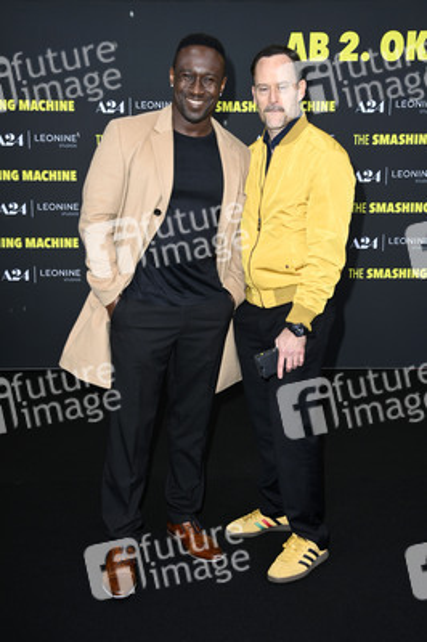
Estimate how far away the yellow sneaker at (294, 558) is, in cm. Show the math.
Edge pixels: (302, 537), (274, 583)
Real size across the line of sight ≈ 19.1 cm
Size in pixels = √((302 − 274)² + (583 − 537)²) = 54 px
Focal length ≈ 800 px
Distance = focal length × real size ÷ size in pixels = 800 × 19.1 ÷ 54 = 283.0 cm
